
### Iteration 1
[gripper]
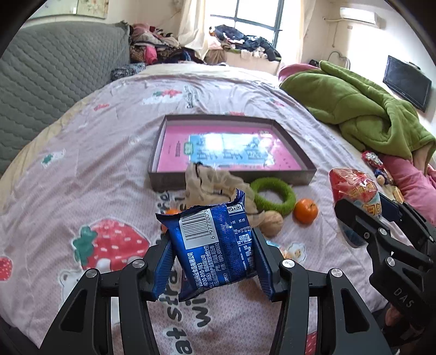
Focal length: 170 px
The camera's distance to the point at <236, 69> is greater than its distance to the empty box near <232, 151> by 918 millimeters.

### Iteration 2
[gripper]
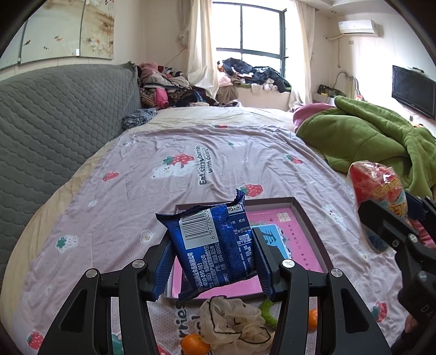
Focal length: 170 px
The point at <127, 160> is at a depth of 612 millimeters.
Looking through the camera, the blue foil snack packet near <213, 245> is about 100 millimeters away.
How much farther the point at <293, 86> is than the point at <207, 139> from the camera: 1654 millimeters.

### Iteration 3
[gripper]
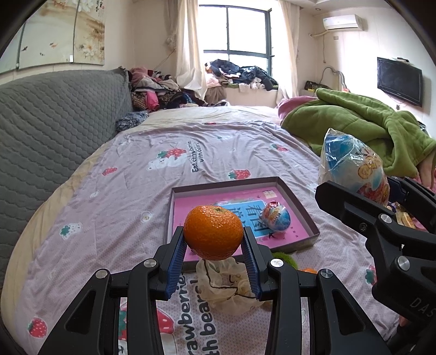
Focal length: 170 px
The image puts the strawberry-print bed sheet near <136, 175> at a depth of 531 millimeters.
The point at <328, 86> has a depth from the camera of 2314 millimeters.
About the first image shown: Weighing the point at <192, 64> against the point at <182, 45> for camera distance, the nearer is the point at <192, 64>.
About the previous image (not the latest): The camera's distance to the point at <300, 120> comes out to 782 millimeters.
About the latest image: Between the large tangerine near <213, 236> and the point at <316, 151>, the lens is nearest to the large tangerine near <213, 236>.
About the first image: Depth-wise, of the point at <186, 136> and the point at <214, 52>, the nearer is the point at <186, 136>.
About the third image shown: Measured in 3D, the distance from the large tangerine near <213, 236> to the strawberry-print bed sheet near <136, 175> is 516 millimeters.
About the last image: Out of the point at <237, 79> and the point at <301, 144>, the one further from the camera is the point at <237, 79>.
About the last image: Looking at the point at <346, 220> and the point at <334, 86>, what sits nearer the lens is the point at <346, 220>.
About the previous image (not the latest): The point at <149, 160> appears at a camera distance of 611 millimeters.
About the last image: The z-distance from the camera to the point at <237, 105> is 2661 millimeters.
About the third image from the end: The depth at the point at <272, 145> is 378 millimeters.
